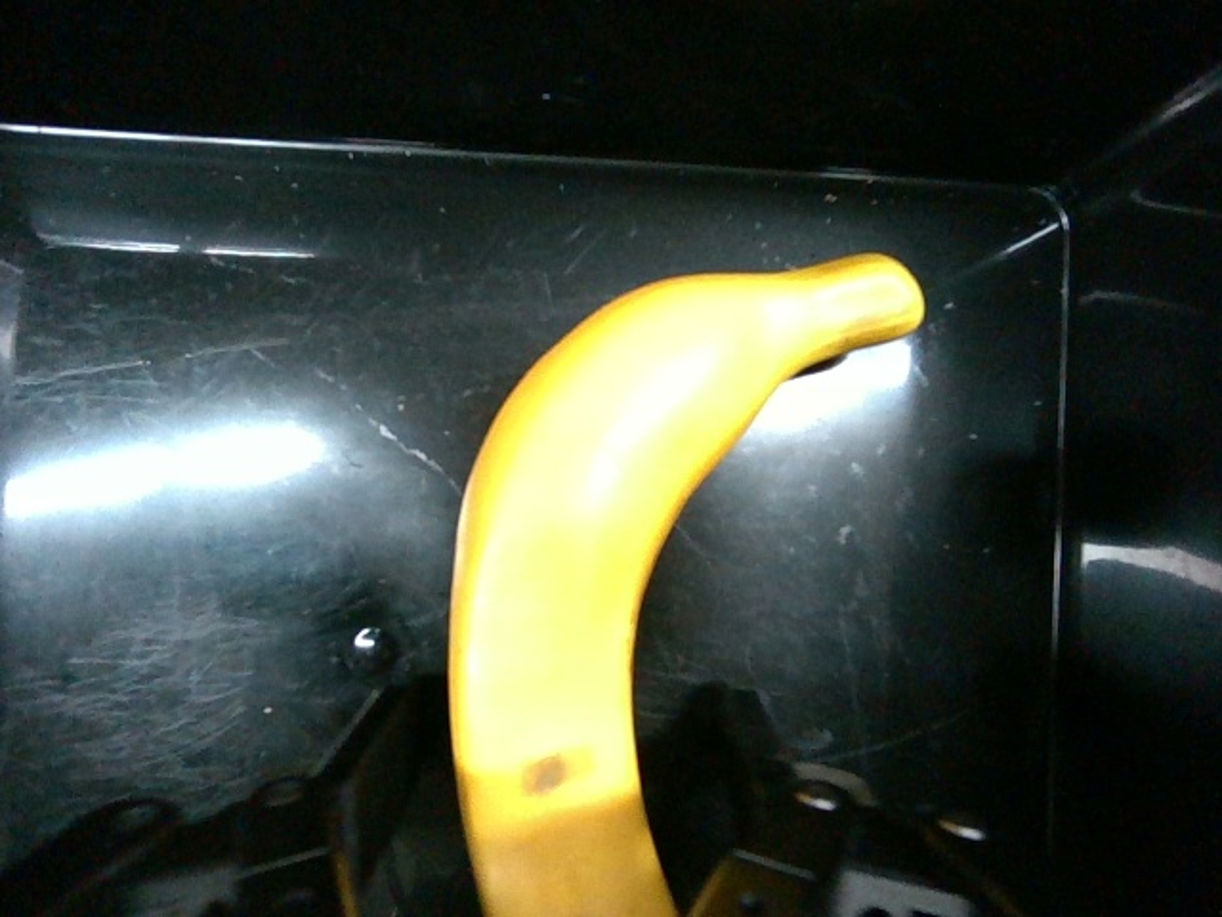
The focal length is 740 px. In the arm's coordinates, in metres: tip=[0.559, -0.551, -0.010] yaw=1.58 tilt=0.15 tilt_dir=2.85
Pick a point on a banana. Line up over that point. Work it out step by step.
Banana: at (617, 425)
Going straight down, the gripper lands at: (570, 746)
Error right in the image ≈ 0.010 m
Error up in the image ≈ 0.066 m
Image right, in the arm's axes = (cos(yaw), sin(yaw)) = (cos(1.58), sin(1.58)) = (-0.009, 1.000)
Image up, in the arm's axes = (-sin(yaw), cos(yaw)) = (-1.000, -0.009)
Move = error right × image right + error up × image up = 0.010 × (-0.009, 1.000) + 0.066 × (-1.000, -0.009) = (-0.066, 0.009) m
New position = tip + move = (0.559, -0.551) + (-0.066, 0.009) = (0.493, -0.542) m
Length of the move = √((-0.066)² + 0.009²) = 0.067 m
Lined up already (within 0.02 m)? 0.067 ≥ 0.02, so no
